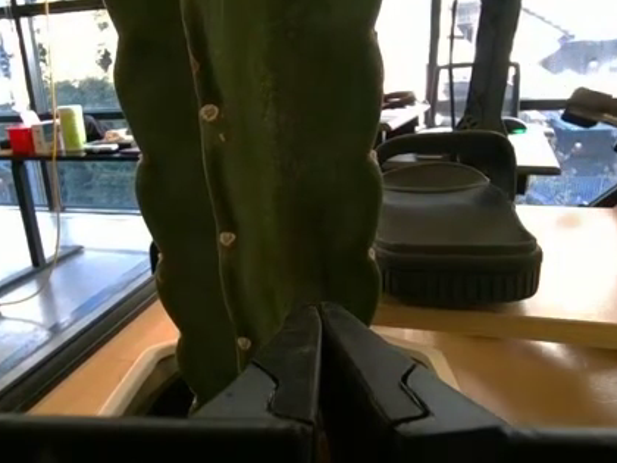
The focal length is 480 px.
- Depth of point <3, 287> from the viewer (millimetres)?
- Approximately 2620 millimetres.
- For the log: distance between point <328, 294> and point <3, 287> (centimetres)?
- ~309.6 centimetres
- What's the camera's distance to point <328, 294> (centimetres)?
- Estimated at 12.1 centimetres.
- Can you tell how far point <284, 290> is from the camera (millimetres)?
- Somewhere near 116 millimetres.
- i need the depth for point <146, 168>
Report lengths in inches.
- Around 4.6 inches.
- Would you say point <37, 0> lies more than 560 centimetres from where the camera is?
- no
